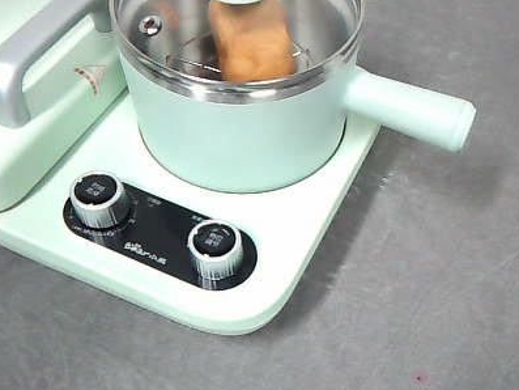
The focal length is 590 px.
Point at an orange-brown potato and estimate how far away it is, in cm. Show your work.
Pixel: (252, 39)
Endpoints: (216, 43), (287, 33)
Apparent size = √((287 − 216)² + (43 − 33)²) = 72 px
Actual size ≈ 4.5 cm
Depth = focal length × actual size ÷ apparent size = 590 × 4.5 ÷ 72 = 36.9 cm
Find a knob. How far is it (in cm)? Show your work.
Pixel: (98, 196)
Endpoints: (91, 174), (109, 227)
Apparent size = √((109 − 91)² + (227 − 174)²) = 56 px
Actual size ≈ 3.6 cm
Depth = focal length × actual size ÷ apparent size = 590 × 3.6 ÷ 56 = 37.9 cm
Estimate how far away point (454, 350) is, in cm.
40.8
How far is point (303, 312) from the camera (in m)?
0.42
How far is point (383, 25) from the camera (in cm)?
59.4
